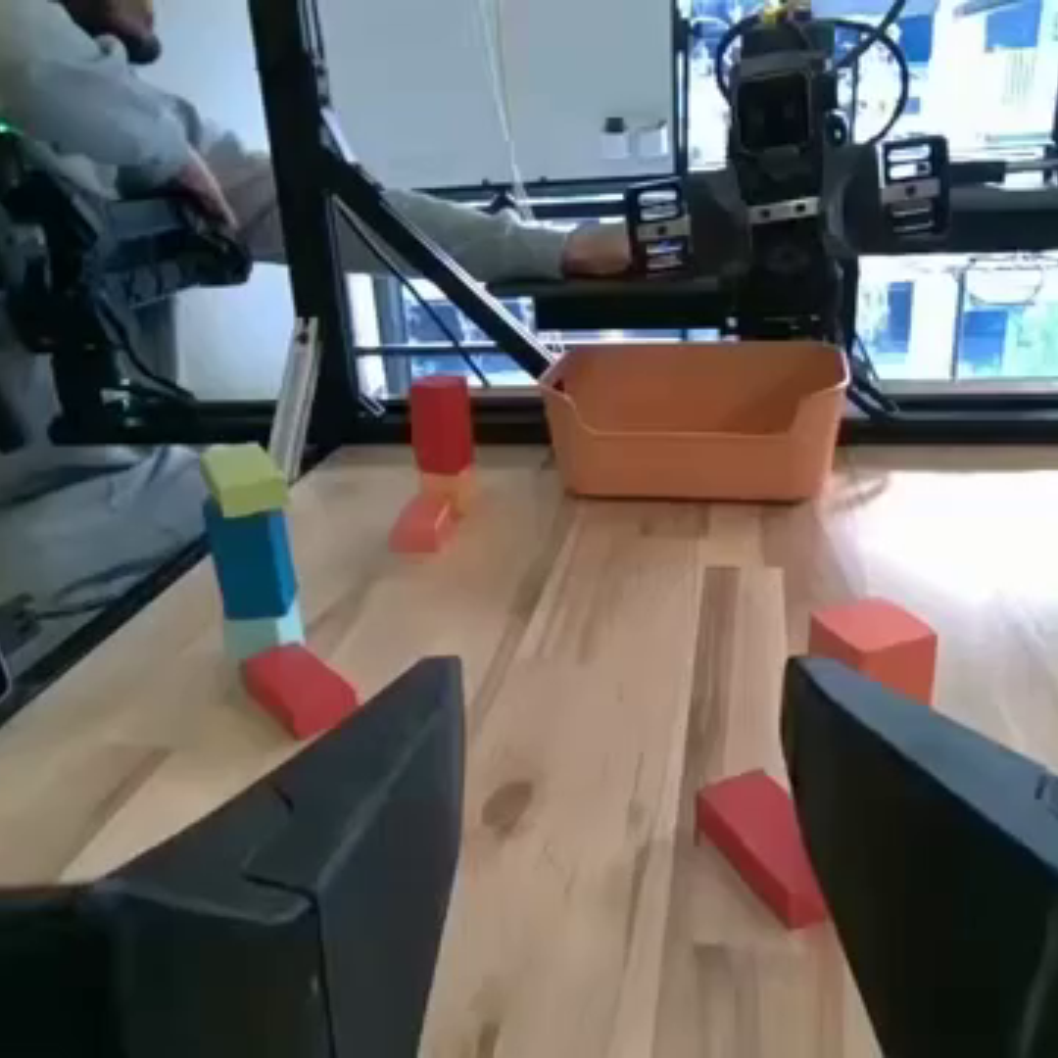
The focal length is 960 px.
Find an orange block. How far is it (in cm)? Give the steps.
Pixel: (871, 636)
Endpoints: (817, 612), (935, 665)
Size in pixels = √((935 − 817)² + (665 − 612)²) = 129 px
Real size ≈ 4.2 cm
Distance = focal length × real size / size in pixels = 960 × 4.2 / 129 = 31.3 cm
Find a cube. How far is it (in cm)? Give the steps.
Pixel: (251, 553)
Endpoints: (216, 564), (290, 548)
Size in pixels = √((290 − 216)² + (564 − 548)²) = 76 px
Real size ≈ 3.5 cm
Distance = focal length × real size / size in pixels = 960 × 3.5 / 76 = 44.2 cm
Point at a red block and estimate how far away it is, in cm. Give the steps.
Pixel: (747, 812)
Endpoints: (733, 781), (777, 915)
Size in pixels = √((777 − 733)² + (915 − 781)²) = 141 px
Real size ≈ 5.1 cm
Distance = focal length × real size / size in pixels = 960 × 5.1 / 141 = 34.7 cm
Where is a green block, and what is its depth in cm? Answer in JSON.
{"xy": [245, 480], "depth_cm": 42.0}
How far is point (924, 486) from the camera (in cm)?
65.0
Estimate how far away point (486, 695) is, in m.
0.446
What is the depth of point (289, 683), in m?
0.435
